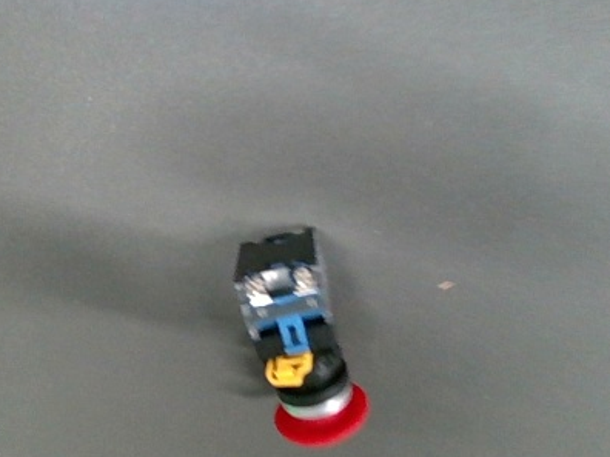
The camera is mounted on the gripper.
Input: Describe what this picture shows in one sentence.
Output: A push-button switch with a red round head, a yellow tab and a blue and black body lies on its side on a plain grey surface.
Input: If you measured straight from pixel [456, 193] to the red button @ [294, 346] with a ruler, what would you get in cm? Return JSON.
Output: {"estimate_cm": 8.1}
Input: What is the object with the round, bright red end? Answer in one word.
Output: Button
